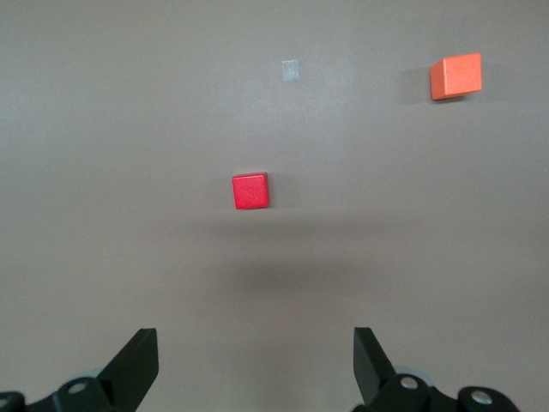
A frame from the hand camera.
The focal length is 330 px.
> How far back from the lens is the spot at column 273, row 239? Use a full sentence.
The spot at column 273, row 239 appears at a camera distance of 558 millimeters.
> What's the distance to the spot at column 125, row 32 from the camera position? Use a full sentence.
The depth at the spot at column 125, row 32 is 515 millimeters.
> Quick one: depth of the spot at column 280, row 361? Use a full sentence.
Relative to the camera, the spot at column 280, row 361 sits at a depth of 596 millimeters.
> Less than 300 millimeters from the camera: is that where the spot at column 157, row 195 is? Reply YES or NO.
NO.
